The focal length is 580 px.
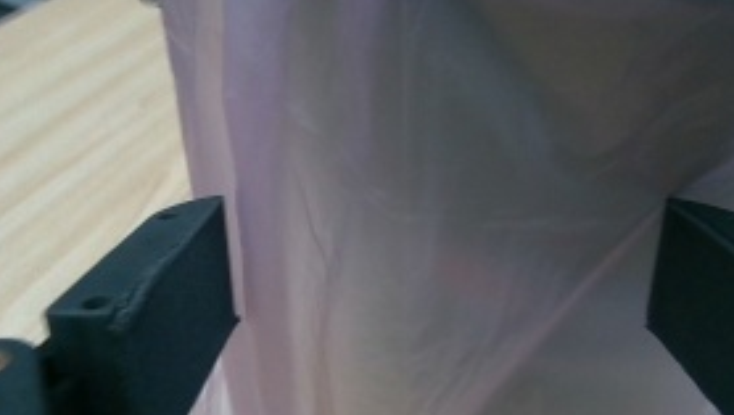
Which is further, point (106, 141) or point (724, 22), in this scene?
point (106, 141)

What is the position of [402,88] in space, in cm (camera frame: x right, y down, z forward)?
(0.5, -1.7, 8.4)

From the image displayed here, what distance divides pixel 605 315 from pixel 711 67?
46mm

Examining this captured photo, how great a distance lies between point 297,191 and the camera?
100 millimetres

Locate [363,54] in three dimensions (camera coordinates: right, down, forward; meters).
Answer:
(0.000, -0.022, 0.083)

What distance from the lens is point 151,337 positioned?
0.074 meters

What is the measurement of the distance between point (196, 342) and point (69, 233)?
248 mm

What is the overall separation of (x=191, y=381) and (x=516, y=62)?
6.6cm

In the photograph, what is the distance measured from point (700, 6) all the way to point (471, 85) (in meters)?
0.031

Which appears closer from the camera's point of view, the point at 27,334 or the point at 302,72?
the point at 302,72

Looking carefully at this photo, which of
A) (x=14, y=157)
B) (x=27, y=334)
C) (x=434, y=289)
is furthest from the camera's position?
(x=14, y=157)

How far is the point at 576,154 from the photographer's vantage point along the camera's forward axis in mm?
86

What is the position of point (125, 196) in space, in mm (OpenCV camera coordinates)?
(-131, -6, 318)

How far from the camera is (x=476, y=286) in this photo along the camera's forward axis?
9.9 centimetres

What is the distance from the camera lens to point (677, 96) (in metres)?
0.080

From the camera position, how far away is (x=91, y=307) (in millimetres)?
70

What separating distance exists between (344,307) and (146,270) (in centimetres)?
4.0

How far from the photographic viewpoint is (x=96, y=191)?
1.058ft

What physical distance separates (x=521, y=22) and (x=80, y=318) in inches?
2.61

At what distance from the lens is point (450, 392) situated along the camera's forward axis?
0.114 metres

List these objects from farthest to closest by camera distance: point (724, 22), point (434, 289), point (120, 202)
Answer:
point (120, 202)
point (434, 289)
point (724, 22)

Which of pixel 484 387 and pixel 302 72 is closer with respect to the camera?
pixel 302 72

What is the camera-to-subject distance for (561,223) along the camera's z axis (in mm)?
92
